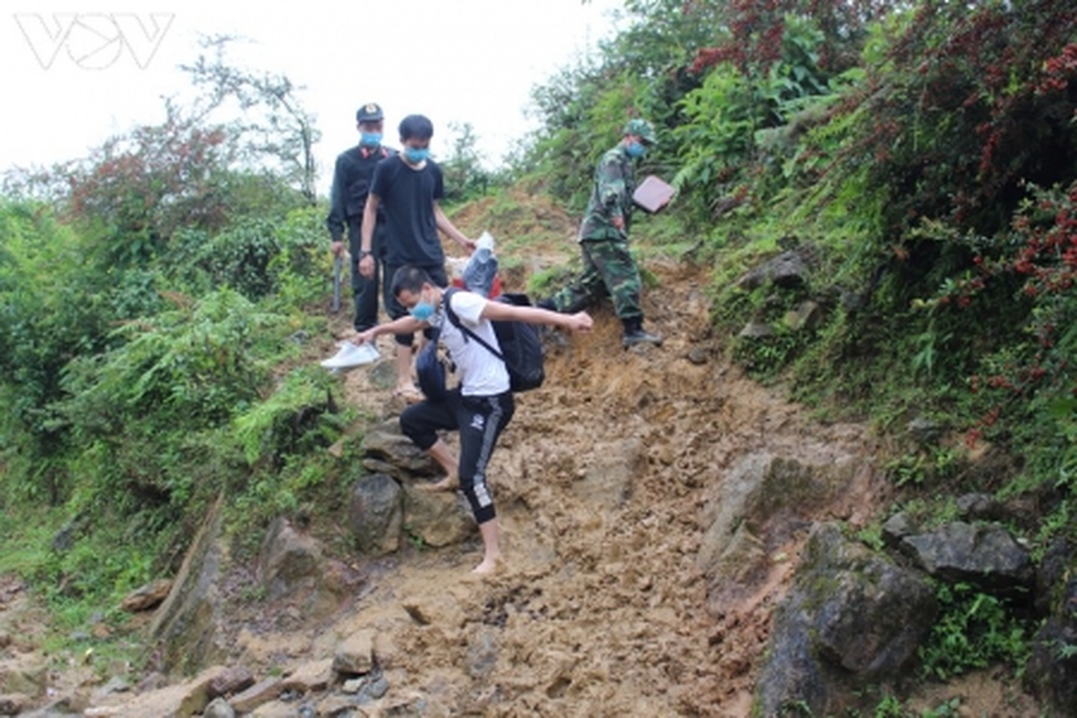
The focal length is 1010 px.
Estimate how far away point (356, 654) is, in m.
5.781
